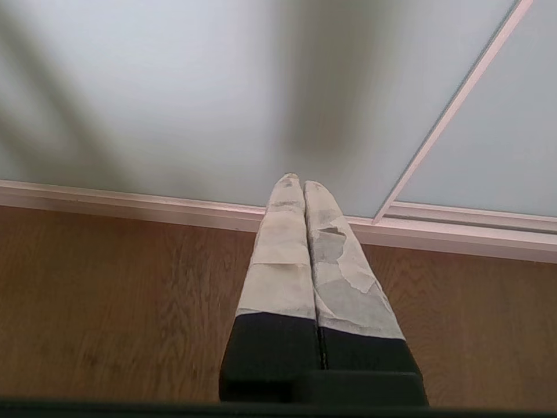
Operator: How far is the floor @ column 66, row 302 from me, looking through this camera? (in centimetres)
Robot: Around 66.7 cm.
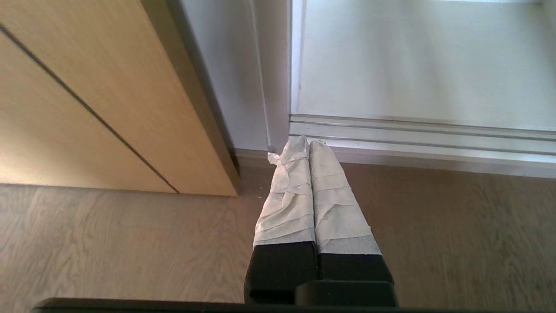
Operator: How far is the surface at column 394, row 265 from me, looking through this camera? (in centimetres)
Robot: Around 64.9 cm.
